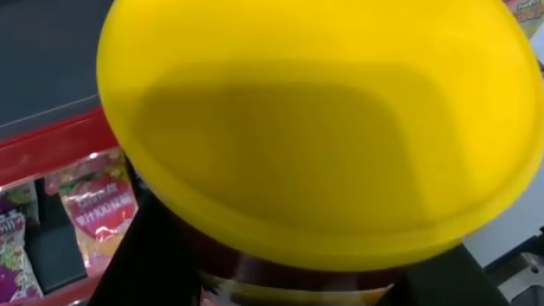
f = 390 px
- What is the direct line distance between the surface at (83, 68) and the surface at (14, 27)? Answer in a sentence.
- The 3D distance between the surface at (83, 68) and the surface at (14, 27) comes to 8.4 centimetres.
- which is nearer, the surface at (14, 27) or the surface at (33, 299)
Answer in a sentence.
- Looking at the surface at (14, 27) and the surface at (33, 299), the camera sits closer to the surface at (14, 27).
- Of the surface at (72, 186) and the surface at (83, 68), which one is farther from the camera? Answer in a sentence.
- Of the two, the surface at (83, 68) and the surface at (72, 186), the farther is the surface at (72, 186).
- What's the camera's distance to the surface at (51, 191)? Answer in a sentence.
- In this image, the depth of the surface at (51, 191) is roughly 64.8 centimetres.
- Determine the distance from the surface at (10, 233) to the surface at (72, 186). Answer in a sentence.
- The direct distance between the surface at (10, 233) and the surface at (72, 186) works out to 11.7 centimetres.
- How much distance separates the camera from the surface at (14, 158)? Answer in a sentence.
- Measured from the camera, the surface at (14, 158) is 26.7 centimetres away.
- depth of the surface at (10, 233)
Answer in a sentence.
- The distance from the camera to the surface at (10, 233) is 59.5 centimetres.
